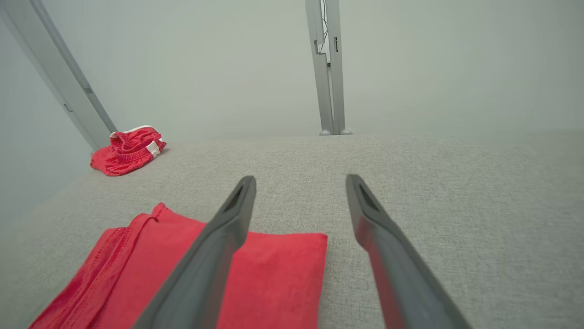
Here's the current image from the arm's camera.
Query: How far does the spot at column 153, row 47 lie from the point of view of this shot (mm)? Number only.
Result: 737
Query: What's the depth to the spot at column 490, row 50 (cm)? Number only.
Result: 49.3
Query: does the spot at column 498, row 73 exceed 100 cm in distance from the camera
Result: Nope.
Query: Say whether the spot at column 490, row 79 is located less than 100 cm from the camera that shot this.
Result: Yep.
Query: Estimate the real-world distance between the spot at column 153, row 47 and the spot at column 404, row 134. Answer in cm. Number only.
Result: 81.8
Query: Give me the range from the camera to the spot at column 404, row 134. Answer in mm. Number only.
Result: 375
